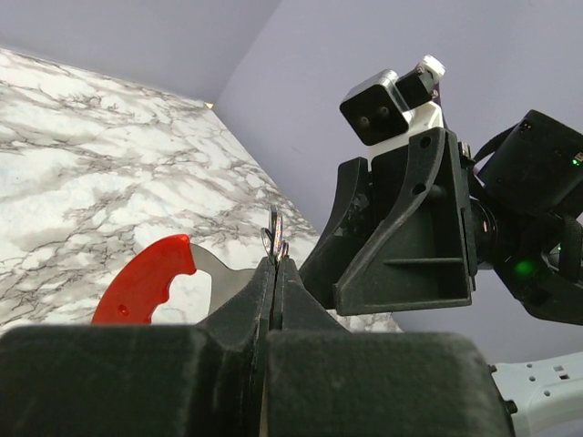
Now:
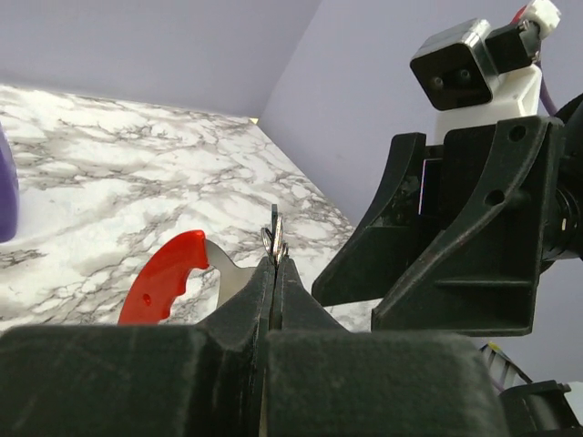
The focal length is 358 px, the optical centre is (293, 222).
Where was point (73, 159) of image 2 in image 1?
[10, 123]
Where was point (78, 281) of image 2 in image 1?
[18, 257]
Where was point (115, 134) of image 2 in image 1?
[59, 101]
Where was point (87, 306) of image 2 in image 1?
[29, 284]
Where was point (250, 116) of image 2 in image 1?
[205, 100]
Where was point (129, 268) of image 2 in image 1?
[77, 245]
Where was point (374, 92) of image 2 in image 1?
[333, 90]
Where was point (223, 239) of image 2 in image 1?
[178, 223]
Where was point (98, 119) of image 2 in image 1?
[40, 82]
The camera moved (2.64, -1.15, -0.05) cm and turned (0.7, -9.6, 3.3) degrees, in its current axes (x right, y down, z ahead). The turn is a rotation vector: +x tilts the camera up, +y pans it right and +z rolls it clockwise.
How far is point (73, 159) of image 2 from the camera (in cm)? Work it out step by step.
Match in image 1: (10, 123)
Lens distortion: small
With the camera's turn undone = (10, 123) rotated by (-0.7, 9.6, -3.3) degrees = (93, 151)
Parallax in x = 93 - 73 = 20 px
Pixels from centre = 93 - 293 = -200 px
Depth = (focal length · move right - pixels from centre · move ahead) / parallax = (358 · 2.64 - (-200) · (-0.05)) / 20 = (945.12 - 10) / 20 = 935.12 / 20 = 46.8 cm
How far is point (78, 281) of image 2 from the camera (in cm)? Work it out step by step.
Match in image 1: (18, 257)
Lens distortion: small
With the camera's turn undone = (18, 257) rotated by (-0.7, 9.6, -3.3) degrees = (105, 270)
Parallax in x = 105 - 78 = 27 px
Pixels from centre = 105 - 293 = -188 px
Depth = (focal length · move right - pixels from centre · move ahead) / parallax = (358 · 2.64 - (-188) · (-0.05)) / 27 = (945.12 - 9.4) / 27 = 935.72 / 27 = 34.7 cm
